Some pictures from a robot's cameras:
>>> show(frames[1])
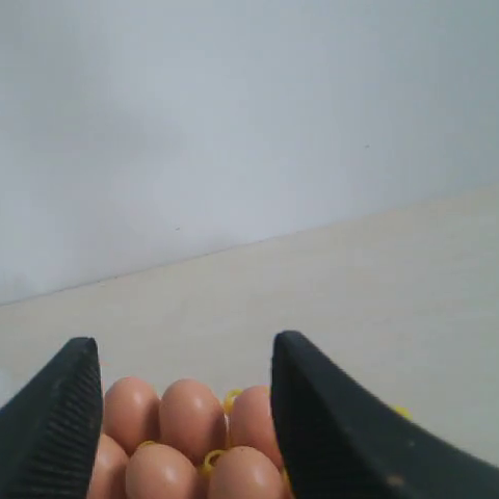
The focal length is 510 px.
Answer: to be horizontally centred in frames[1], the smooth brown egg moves right.
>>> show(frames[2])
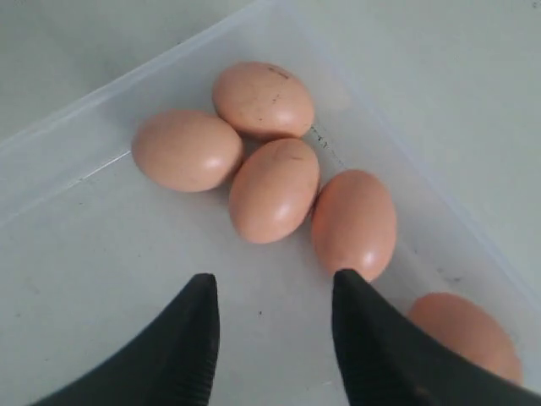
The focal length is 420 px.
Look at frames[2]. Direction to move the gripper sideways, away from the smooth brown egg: left.
